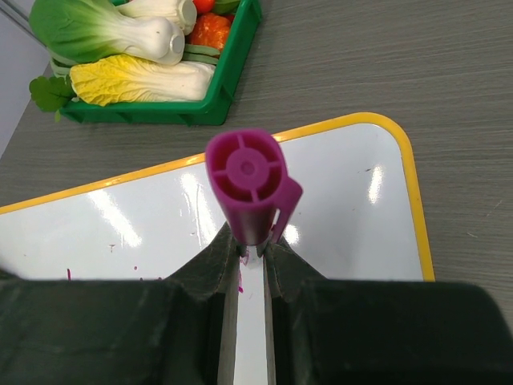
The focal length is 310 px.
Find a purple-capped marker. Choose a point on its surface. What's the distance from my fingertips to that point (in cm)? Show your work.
Where the fingertips would meet: pixel (251, 230), depth ~ 14.9 cm
Purple-capped marker: pixel (252, 184), depth ~ 5.4 cm
Forward = object depth - fingertip depth = 5.4 - 14.9 = -9.5 cm
Right of the fingertips ~ 0.2 cm
Down from the fingertips ~ -1.9 cm
Straight-line distance = sqrt(forward**2 + right**2 + down**2) = sqrt((-9.5)**2 + 0.2**2 + (-1.9)**2) = 9.7 cm
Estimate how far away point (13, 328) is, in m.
0.03
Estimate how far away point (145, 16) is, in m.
0.41
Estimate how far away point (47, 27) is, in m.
0.43
